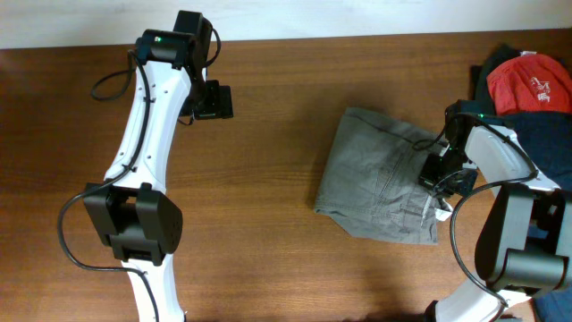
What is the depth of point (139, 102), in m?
0.531
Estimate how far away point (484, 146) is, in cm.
61.3
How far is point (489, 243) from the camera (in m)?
0.507
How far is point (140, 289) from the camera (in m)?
0.591
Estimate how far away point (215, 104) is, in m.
0.737
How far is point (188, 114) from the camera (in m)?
0.728
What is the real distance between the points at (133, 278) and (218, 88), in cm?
35.4
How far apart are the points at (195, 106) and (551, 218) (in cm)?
55.5
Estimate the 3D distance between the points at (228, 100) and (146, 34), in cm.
22.4
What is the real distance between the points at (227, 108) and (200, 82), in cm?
11.0
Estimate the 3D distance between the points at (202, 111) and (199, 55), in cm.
15.3
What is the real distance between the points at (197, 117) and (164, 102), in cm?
21.1
